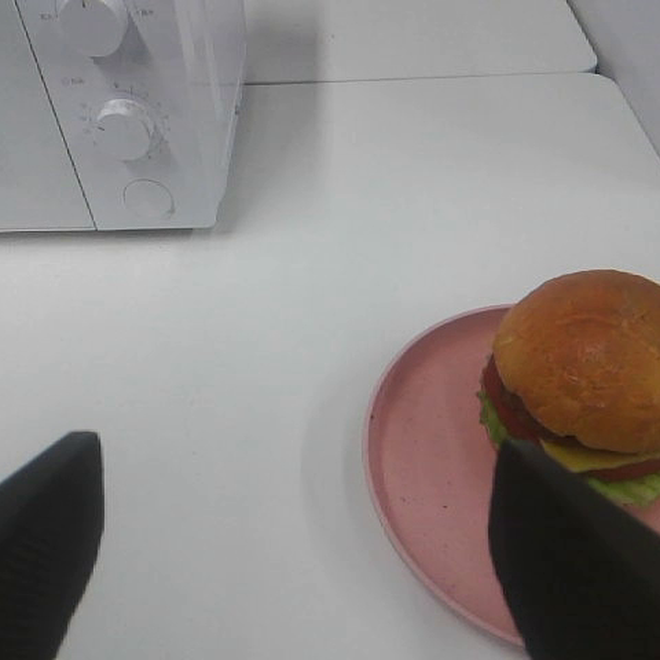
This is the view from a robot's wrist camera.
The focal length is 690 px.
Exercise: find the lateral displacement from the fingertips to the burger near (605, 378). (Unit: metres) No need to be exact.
Right 0.14 metres.
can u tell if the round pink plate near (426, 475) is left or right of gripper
Right.
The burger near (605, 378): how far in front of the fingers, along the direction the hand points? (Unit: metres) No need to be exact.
0.18 metres.
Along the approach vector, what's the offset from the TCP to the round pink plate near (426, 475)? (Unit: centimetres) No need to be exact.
22 centimetres.
